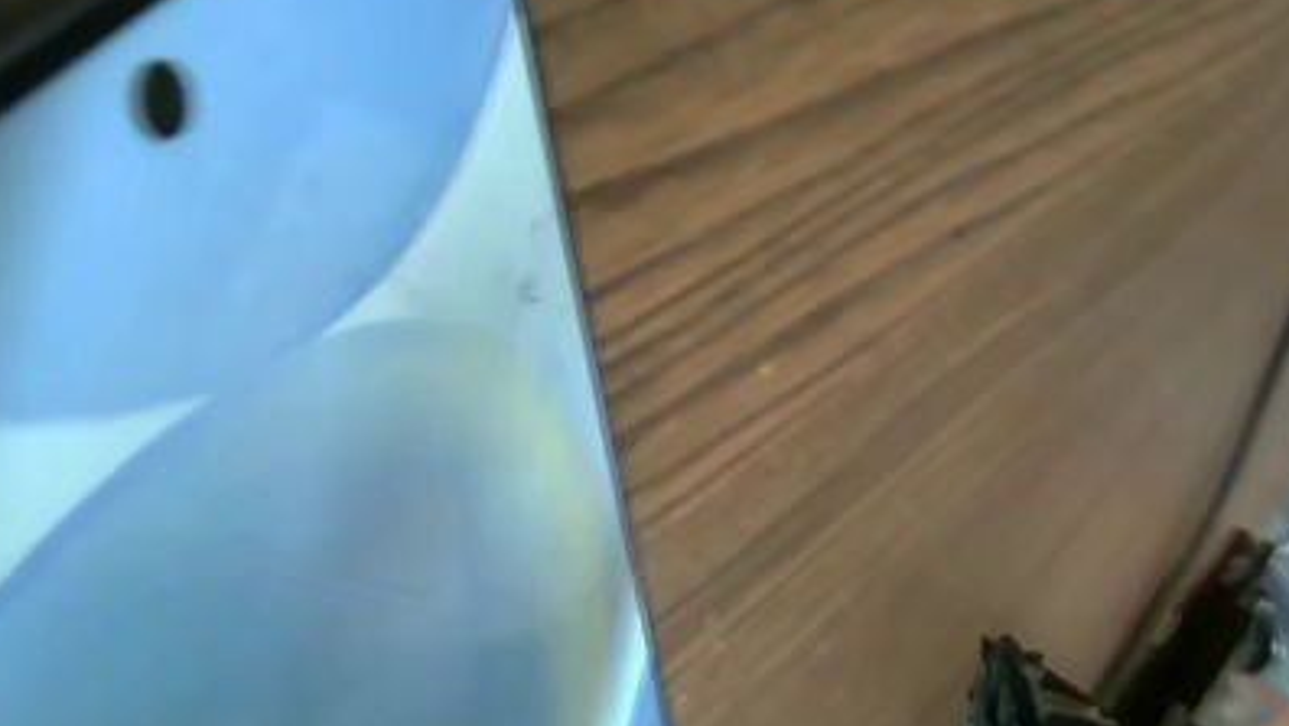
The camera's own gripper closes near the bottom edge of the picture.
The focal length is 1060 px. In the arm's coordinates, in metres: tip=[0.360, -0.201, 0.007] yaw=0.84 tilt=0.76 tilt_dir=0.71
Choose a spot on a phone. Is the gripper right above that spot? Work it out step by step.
Phone: pixel (118, 594)
Spot straight below the gripper: (528, 617)
Offset right in the image ≈ -0.033 m
Offset up in the image ≈ 0.028 m
Image right, in the arm's axes = (cos(yaw), sin(yaw)) = (cos(0.84), sin(0.84)) = (0.667, 0.745)
Image up, in the arm's axes = (-sin(yaw), cos(yaw)) = (-0.745, 0.667)
Move = offset right × image right + offset up × image up = -0.033 × (0.667, 0.745) + 0.028 × (-0.745, 0.667) = (-0.043, -0.006) m
New position = tip + move = (0.360, -0.201) + (-0.043, -0.006) = (0.317, -0.207) m
Distance to move = √((-0.043)² + (-0.006)²) = 0.043 m
Lined up (within 0.02 m)? 0.043 ≥ 0.02, so no
